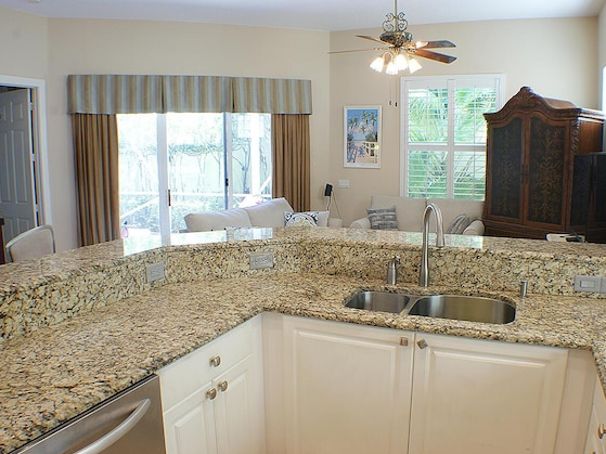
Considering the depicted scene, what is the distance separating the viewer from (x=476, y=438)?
5.94 feet

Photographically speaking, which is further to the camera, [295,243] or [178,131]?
[178,131]

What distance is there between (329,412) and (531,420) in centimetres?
74

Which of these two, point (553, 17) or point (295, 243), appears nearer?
point (295, 243)

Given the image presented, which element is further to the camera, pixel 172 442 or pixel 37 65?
pixel 37 65

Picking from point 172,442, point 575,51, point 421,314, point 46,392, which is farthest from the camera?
point 575,51

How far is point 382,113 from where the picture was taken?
644cm

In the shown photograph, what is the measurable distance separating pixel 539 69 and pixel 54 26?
5360mm

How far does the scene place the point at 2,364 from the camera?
4.86ft

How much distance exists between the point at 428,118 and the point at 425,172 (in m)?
0.65

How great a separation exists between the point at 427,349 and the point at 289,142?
489 cm

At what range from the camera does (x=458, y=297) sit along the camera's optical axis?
2.19 meters

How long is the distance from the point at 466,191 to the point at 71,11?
479 cm

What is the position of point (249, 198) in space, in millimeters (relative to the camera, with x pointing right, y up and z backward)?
(-655, 349, -6494)

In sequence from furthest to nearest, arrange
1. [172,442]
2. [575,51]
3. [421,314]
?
1. [575,51]
2. [421,314]
3. [172,442]

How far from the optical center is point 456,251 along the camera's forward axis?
224cm

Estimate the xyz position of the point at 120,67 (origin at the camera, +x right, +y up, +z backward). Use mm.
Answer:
(-2047, 1794, -5962)

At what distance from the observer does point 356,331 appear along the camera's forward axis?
1944 mm

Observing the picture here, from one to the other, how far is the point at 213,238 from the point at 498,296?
4.35 feet

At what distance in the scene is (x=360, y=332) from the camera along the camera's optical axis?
6.35 feet

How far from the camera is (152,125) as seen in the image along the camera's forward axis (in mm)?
6189

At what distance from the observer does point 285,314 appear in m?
2.05

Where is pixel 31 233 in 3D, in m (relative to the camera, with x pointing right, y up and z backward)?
(-1.45, -0.03, -2.85)
